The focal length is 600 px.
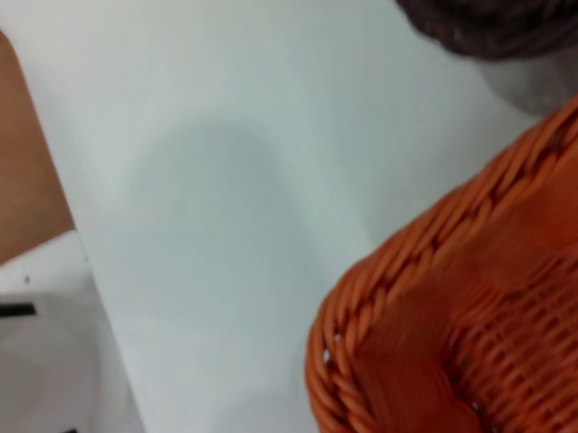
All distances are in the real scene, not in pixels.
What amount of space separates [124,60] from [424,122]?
0.151m

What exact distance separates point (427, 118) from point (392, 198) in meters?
0.038

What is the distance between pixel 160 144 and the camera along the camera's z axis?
0.955ft

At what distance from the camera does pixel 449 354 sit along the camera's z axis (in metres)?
0.226

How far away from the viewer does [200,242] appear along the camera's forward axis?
280 millimetres

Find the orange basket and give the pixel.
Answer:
(456, 323)

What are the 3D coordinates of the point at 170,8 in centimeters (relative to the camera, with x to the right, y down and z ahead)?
(-5.9, -10.3, 30.0)

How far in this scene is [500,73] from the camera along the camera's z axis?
256 mm

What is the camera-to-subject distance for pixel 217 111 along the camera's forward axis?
286 millimetres

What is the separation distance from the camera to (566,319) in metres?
0.216

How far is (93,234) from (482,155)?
0.184 metres

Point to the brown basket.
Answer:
[487, 15]

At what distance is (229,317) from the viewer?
0.272 m

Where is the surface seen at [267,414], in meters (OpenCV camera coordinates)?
(-0.009, 0.086, 0.263)

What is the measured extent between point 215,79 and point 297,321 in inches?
4.76

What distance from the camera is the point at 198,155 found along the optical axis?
0.937 ft
